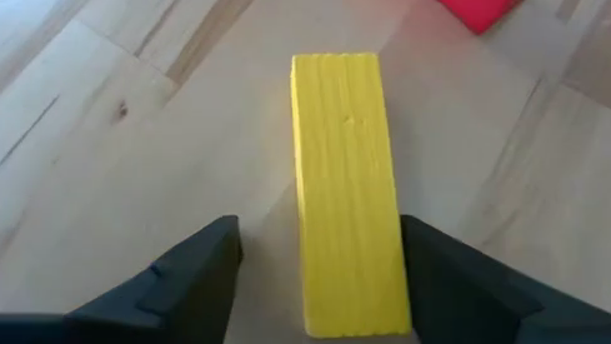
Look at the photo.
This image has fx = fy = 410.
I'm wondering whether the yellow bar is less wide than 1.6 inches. Yes
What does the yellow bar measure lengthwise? Approx. 2.6 inches
